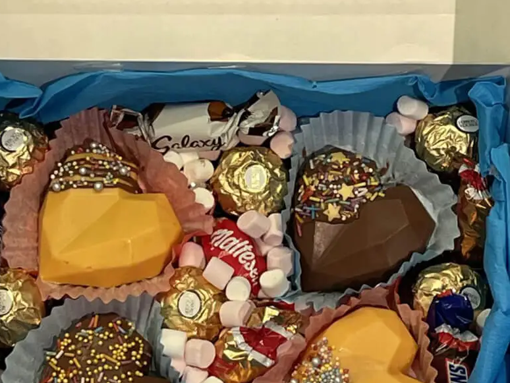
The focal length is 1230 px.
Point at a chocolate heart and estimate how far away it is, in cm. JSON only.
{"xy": [364, 243], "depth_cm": 52.4}
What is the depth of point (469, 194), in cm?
53.1
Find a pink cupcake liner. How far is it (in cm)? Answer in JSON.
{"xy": [148, 180], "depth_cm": 54.9}
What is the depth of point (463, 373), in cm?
51.6
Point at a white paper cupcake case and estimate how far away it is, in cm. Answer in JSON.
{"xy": [45, 339], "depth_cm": 52.4}
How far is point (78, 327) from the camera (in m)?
0.52
